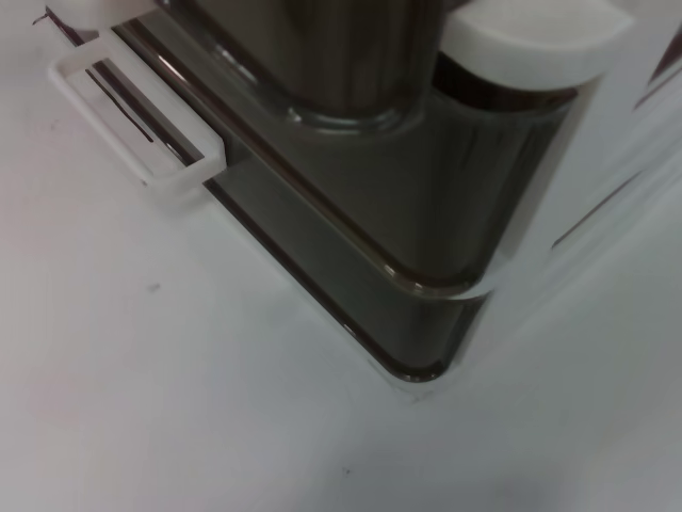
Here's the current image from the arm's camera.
The spot at pixel x=21, y=181 appears at a camera distance of 33.8 cm.
Looking at the spot at pixel x=411, y=233 and the spot at pixel x=635, y=195, the one further back is the spot at pixel x=635, y=195.
The spot at pixel x=22, y=25 and the spot at pixel x=21, y=181 are 10.2 cm apart.
Between the spot at pixel x=516, y=483 and the spot at pixel x=556, y=78, the more distant from the lens is the spot at pixel x=516, y=483.
